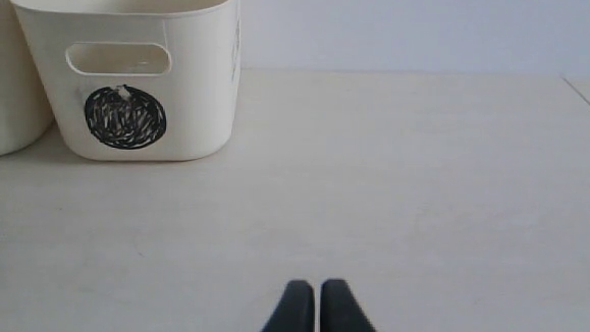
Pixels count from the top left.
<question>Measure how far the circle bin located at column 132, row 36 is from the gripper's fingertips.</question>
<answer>34.2 cm.</answer>
